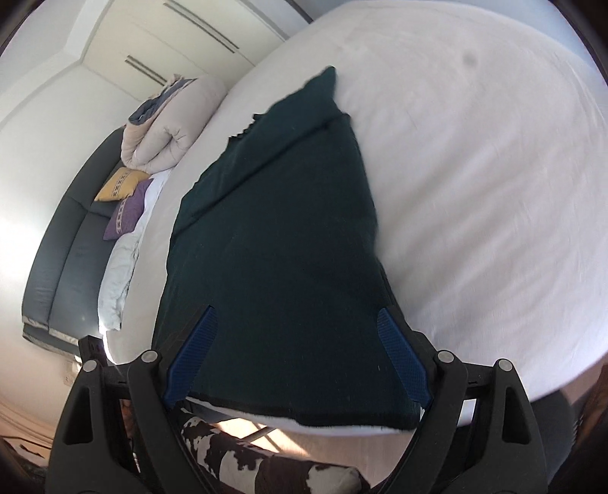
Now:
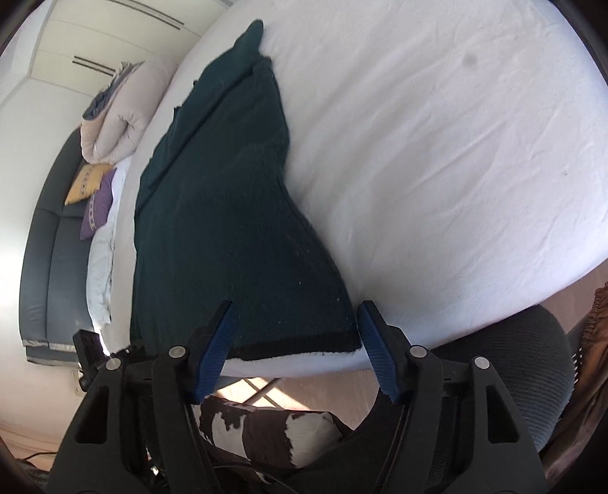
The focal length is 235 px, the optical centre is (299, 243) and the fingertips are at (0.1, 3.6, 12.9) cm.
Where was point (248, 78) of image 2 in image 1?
[323, 132]
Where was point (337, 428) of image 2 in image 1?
[360, 483]
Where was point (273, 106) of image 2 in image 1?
[357, 176]
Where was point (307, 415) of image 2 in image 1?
[332, 469]
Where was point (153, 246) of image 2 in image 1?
[191, 278]
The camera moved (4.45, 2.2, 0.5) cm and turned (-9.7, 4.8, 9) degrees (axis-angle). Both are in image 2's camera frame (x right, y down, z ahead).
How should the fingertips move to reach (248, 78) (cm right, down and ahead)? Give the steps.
Same point in image 1: (323, 132)
Lens distortion: too large to triangulate
Depth ≈ 21.6 cm
Right of the camera ≈ -5.8 cm
Down from the camera ≈ -19.0 cm
Offset = (right, down, depth) - fingertips = (-5.8, -19.0, 21.6) - (0.1, 3.6, 12.9) = (-5.9, -22.6, 8.7) cm
Is that point where the fingertips would close? no
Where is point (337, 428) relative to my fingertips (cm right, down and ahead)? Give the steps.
Same point in image 1: (360, 483)
Lens distortion: too large to triangulate
Depth ≈ 17.1 cm
Right of the camera ≈ 3.7 cm
Down from the camera ≈ 17.7 cm
Offset = (right, down, depth) - fingertips = (3.7, 17.7, 17.1) - (0.1, 3.6, 12.9) = (3.6, 14.1, 4.2) cm
Is that point where the fingertips would close? no
